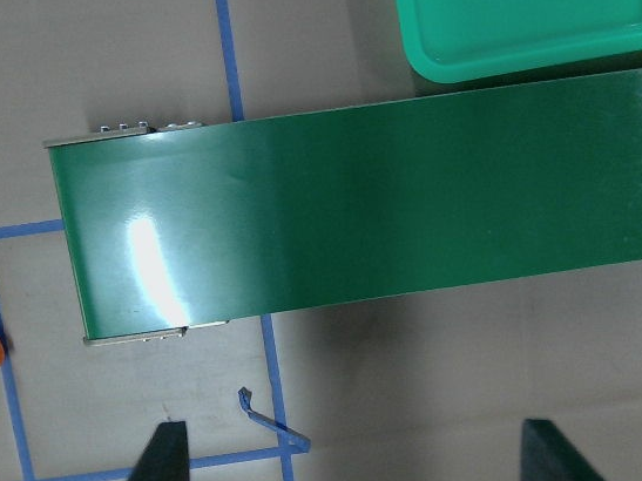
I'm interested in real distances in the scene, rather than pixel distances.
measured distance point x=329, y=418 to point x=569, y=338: 239 mm
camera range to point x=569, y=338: 515 mm
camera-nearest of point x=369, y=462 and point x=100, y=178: Point x=100, y=178
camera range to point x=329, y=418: 514 mm
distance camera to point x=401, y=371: 511 mm
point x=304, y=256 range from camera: 417 mm
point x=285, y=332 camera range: 500 mm
